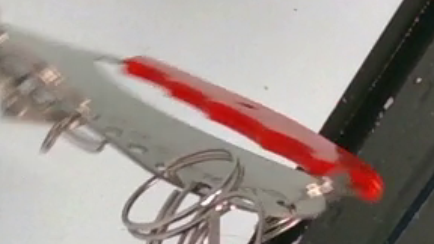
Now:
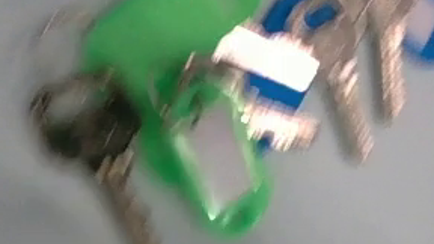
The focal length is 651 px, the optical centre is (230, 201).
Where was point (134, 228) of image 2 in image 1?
out of view
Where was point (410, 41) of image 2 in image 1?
out of view
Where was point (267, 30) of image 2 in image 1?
out of view
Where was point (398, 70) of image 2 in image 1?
out of view
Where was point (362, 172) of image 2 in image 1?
out of view
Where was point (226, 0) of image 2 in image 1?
out of view
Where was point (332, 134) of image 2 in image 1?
out of view
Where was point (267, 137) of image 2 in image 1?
out of view
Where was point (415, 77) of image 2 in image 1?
out of view
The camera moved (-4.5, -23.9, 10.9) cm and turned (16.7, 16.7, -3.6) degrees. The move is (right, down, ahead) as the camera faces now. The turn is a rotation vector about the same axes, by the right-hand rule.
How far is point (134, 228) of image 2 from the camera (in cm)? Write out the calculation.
In image 1: out of view, so can't triangulate
Estimated depth ≈ 16.5 cm
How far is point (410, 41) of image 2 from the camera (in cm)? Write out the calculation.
In image 1: out of view, so can't triangulate
Estimated depth ≈ 19.5 cm
